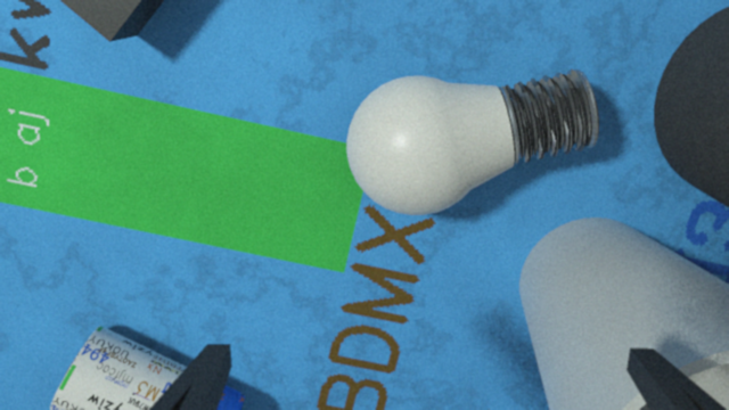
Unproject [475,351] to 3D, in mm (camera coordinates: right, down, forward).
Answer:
(44, 58, 254)

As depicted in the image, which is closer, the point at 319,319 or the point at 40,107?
the point at 40,107

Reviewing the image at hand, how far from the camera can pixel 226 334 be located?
0.25 m

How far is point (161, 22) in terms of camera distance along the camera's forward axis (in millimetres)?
214

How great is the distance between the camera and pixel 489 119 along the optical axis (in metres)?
0.19

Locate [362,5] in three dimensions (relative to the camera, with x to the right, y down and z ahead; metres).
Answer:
(-0.001, -0.066, 0.212)

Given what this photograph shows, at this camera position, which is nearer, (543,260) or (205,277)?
(543,260)

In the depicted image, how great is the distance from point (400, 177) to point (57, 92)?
0.410 ft

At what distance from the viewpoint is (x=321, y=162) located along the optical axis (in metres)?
0.23

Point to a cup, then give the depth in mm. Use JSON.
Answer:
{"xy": [616, 309], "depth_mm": 166}

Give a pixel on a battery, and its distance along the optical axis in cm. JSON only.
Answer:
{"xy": [122, 377], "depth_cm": 22.6}

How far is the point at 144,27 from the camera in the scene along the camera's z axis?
0.704 ft

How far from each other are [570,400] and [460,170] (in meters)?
0.07

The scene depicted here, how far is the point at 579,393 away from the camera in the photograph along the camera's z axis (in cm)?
15.5

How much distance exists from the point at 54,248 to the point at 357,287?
114 mm

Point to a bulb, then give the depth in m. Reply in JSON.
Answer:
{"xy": [461, 134], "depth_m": 0.186}

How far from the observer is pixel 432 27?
21.5 cm

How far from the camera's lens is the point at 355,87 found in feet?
0.72

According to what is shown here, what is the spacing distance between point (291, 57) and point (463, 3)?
6.0cm

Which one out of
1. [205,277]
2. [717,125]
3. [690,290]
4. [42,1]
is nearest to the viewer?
[690,290]
